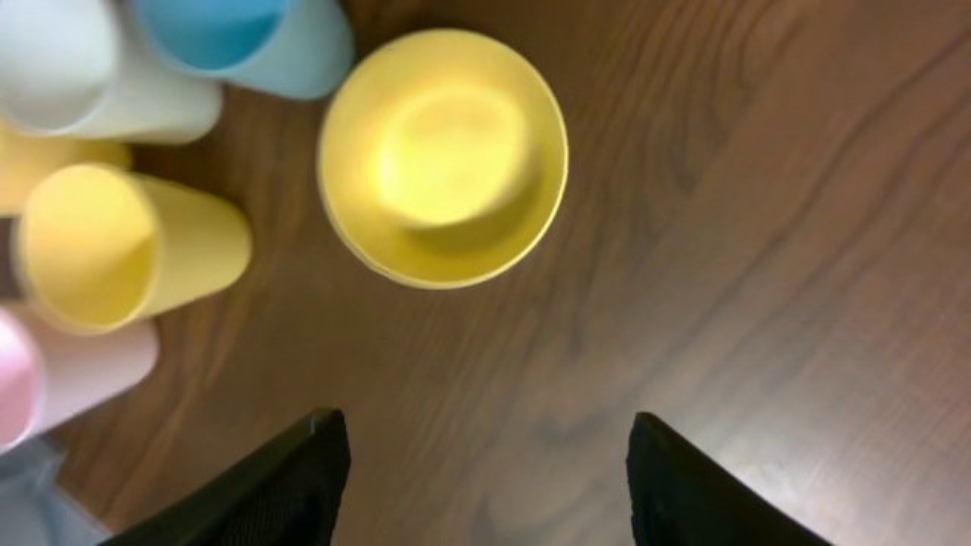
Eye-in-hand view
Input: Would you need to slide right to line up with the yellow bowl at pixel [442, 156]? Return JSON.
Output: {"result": false}
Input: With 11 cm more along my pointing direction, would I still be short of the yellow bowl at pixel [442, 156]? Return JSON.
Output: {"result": true}
